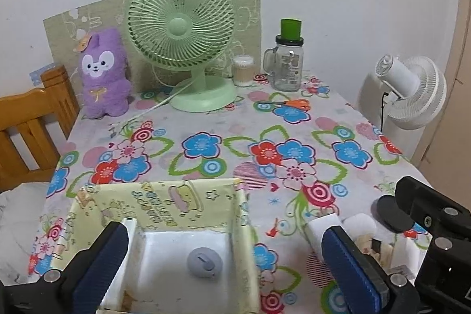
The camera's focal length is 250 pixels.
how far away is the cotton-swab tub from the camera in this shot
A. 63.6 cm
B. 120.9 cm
A
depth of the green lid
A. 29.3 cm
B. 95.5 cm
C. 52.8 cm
C
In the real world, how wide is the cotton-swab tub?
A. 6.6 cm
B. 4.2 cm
A
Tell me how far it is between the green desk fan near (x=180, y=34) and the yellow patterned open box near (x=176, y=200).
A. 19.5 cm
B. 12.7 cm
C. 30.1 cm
C
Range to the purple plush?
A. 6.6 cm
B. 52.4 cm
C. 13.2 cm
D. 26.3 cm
B
